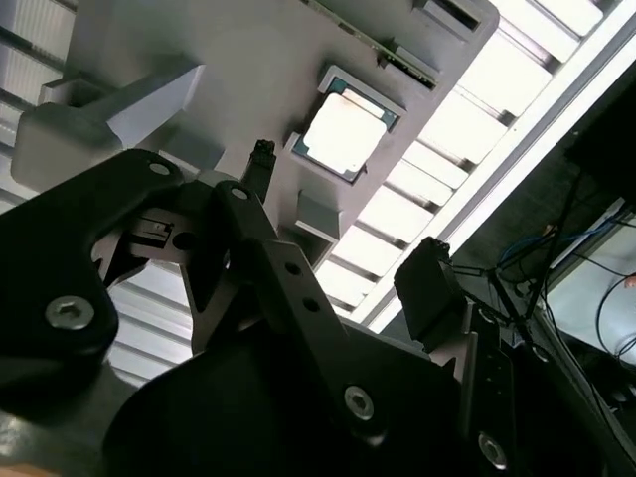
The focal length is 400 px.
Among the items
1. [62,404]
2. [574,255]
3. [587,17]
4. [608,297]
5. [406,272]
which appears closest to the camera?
[62,404]

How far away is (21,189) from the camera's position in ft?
0.990

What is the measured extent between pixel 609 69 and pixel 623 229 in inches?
43.53

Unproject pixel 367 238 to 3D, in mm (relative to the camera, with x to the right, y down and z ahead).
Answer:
(41, 1, 321)

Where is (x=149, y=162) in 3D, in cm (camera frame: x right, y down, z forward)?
(-4.4, -1.9, 10.3)

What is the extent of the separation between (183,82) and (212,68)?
0.028 meters

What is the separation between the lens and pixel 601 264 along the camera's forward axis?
1.182 m

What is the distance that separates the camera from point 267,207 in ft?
0.980

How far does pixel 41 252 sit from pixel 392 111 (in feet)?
0.721

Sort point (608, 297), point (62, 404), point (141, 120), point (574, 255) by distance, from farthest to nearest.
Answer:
1. point (608, 297)
2. point (574, 255)
3. point (141, 120)
4. point (62, 404)

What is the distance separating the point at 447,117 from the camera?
26.7 cm

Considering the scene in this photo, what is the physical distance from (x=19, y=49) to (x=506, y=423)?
32.6cm

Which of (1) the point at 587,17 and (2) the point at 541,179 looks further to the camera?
(2) the point at 541,179

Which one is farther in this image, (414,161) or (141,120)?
(414,161)

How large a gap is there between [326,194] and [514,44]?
0.153 meters

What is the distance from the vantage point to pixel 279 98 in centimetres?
25.5

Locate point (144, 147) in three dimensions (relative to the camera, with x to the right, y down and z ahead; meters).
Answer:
(-0.121, -0.063, 0.277)

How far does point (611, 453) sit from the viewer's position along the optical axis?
84mm

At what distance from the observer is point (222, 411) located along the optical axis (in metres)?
0.060

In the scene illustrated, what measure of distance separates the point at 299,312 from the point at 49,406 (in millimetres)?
41

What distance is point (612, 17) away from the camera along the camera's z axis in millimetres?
232

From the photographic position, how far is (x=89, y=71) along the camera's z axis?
0.248 metres
